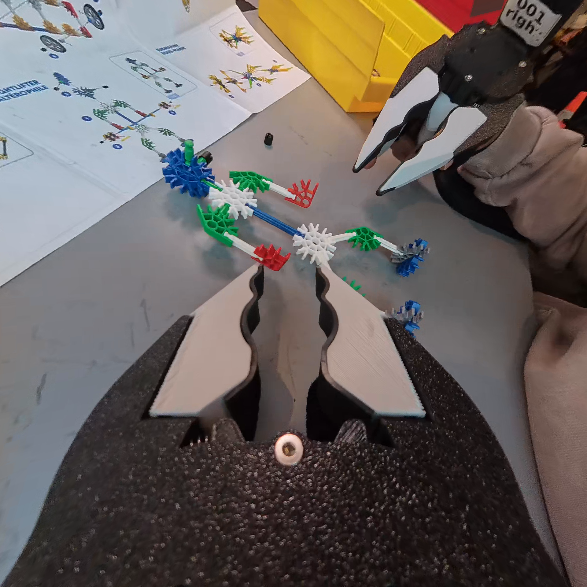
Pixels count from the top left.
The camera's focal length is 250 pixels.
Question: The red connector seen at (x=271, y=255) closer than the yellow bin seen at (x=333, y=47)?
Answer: yes

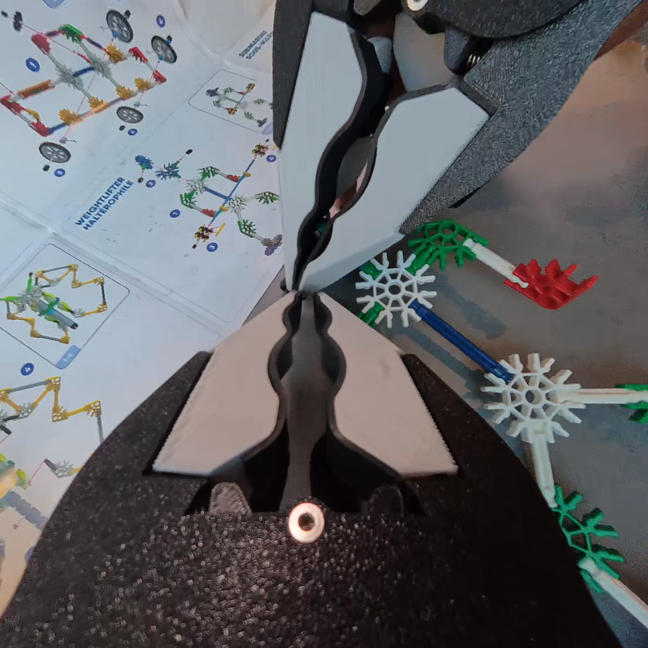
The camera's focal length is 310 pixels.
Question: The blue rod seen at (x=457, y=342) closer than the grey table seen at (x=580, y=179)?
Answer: yes

